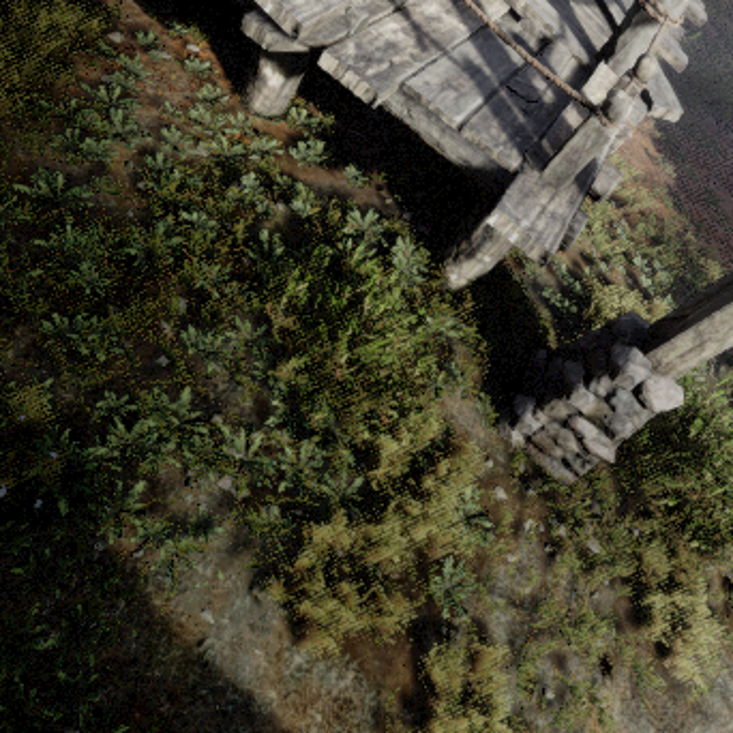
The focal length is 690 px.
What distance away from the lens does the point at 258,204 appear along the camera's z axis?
5.07 meters

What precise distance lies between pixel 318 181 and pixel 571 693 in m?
4.10

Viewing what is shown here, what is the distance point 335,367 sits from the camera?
14.7ft

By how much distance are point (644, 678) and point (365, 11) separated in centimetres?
524

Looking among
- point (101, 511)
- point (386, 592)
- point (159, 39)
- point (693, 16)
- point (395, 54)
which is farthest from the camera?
point (693, 16)

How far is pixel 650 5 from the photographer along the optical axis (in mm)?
5637

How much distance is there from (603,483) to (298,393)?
2634mm

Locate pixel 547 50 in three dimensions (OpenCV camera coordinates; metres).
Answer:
(1.72, -2.99, 5.99)

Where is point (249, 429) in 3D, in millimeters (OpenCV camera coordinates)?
(-666, 332, 4175)

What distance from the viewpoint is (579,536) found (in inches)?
213

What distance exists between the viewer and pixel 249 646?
380 centimetres

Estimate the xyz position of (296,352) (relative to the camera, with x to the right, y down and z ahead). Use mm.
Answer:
(-446, -122, 4600)

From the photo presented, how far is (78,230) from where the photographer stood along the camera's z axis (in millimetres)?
4066

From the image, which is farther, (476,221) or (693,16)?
(693,16)

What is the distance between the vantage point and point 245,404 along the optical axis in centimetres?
428

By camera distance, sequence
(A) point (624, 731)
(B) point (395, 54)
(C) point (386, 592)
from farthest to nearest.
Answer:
(A) point (624, 731) > (B) point (395, 54) > (C) point (386, 592)

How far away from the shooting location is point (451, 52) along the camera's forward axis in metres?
5.21

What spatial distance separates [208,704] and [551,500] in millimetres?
2655

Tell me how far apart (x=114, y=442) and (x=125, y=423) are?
0.20 metres

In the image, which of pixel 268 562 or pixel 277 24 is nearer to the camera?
pixel 268 562

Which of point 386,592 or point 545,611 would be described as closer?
point 386,592

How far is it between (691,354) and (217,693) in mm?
3372

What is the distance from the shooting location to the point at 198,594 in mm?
3762
